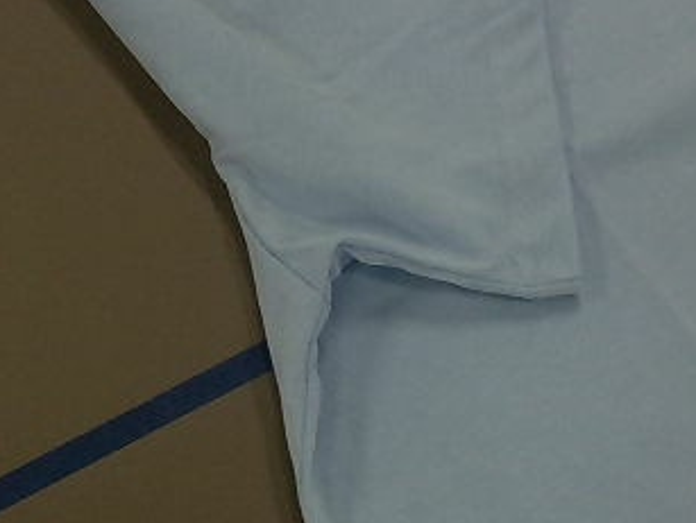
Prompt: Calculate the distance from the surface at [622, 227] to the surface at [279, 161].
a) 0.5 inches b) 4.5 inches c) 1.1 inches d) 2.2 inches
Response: b) 4.5 inches

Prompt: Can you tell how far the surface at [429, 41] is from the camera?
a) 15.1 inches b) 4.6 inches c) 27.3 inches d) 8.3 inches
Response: a) 15.1 inches

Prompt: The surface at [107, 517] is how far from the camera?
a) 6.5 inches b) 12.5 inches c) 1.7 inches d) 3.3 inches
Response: b) 12.5 inches

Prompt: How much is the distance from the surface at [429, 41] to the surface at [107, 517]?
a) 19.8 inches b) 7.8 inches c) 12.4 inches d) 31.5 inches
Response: b) 7.8 inches

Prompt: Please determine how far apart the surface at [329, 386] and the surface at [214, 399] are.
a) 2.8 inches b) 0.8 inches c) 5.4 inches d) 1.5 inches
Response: d) 1.5 inches

